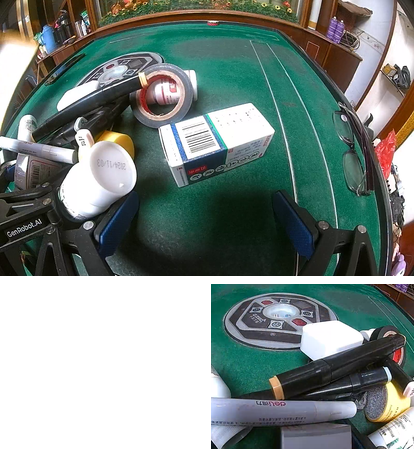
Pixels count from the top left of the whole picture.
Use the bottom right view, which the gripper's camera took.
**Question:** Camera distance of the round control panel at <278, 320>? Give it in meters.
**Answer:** ~0.20 m

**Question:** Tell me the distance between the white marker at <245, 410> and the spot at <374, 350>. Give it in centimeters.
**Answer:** ~10 cm

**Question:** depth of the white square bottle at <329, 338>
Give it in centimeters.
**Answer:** ~11 cm

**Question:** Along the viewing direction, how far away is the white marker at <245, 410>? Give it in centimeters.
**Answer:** ~6 cm

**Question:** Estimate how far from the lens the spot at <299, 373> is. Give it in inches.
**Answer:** ~3 in

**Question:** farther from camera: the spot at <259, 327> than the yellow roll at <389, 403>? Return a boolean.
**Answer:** true

